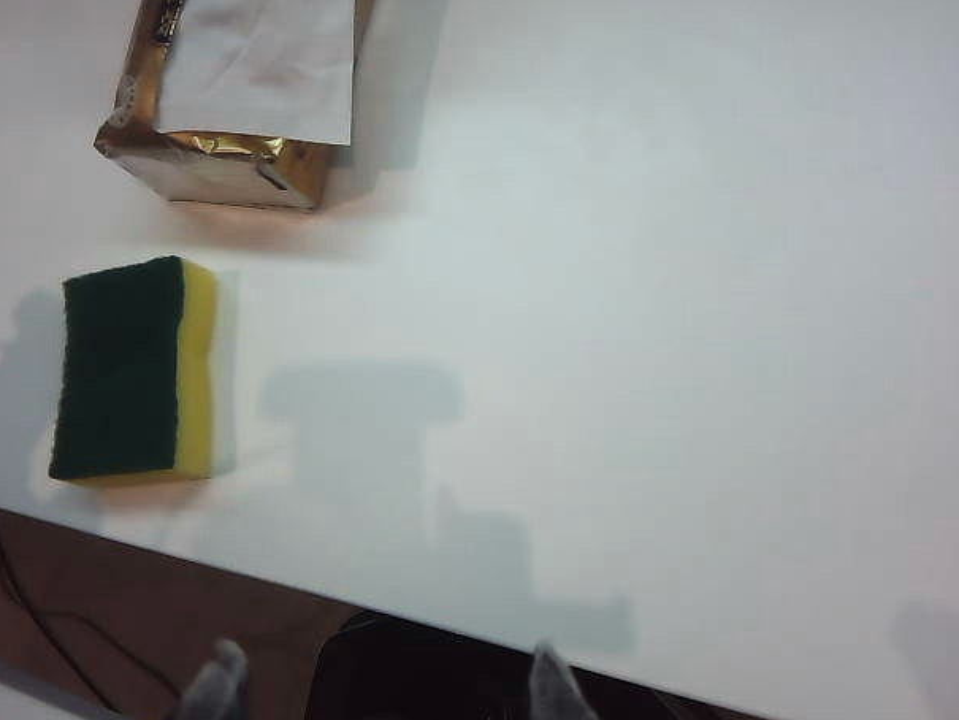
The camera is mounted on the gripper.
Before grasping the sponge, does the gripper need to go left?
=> Yes
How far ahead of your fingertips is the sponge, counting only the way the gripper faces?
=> Counting only the direction the gripper points, the sponge is ahead of the jaw tips by 22 centimetres.
